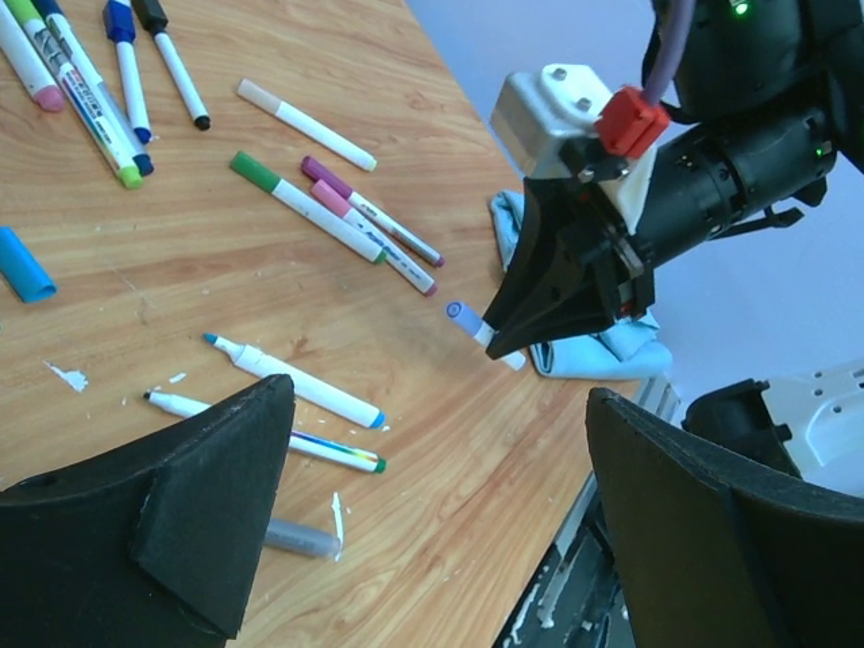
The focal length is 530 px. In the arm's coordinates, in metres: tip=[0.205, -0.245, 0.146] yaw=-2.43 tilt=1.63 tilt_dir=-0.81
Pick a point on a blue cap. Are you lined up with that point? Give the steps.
Blue cap: at (22, 270)
Going straight down, the gripper lands at: (217, 536)
Error right in the image ≈ -0.116 m
Error up in the image ≈ 0.069 m
Image right, in the arm's axes = (cos(yaw), sin(yaw)) = (cos(-2.43), sin(-2.43)) = (-0.757, -0.653)
Image up, in the arm's axes = (-sin(yaw), cos(yaw)) = (0.653, -0.757)
Move = error right × image right + error up × image up = -0.116 × (-0.757, -0.653) + 0.069 × (0.653, -0.757) = (0.133, 0.024) m
Target = tip + move = (0.205, -0.245) + (0.133, 0.024) = (0.338, -0.221) m
Distance to move = √(0.133² + 0.024²) = 0.135 m
Lined up (within 0.02 m)? 0.135 ≥ 0.02, so no
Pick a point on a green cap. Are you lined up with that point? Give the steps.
Green cap: at (245, 162)
Going straight down, the gripper lands at: (217, 536)
Error right in the image ≈ -0.064 m (measured parallel to the ground, though from here the point appears right of the landing spot)
Error up in the image ≈ 0.218 m
Image right, in the arm's axes = (cos(yaw), sin(yaw)) = (cos(-2.43), sin(-2.43)) = (-0.757, -0.653)
Image up, in the arm's axes = (-sin(yaw), cos(yaw)) = (0.653, -0.757)
Move = error right × image right + error up × image up = -0.064 × (-0.757, -0.653) + 0.218 × (0.653, -0.757) = (0.191, -0.123) m
Target = tip + move = (0.205, -0.245) + (0.191, -0.123) = (0.396, -0.368) m
Distance to move = √(0.191² + (-0.123)²) = 0.227 m
Lined up (within 0.02 m)? 0.227 ≥ 0.02, so no
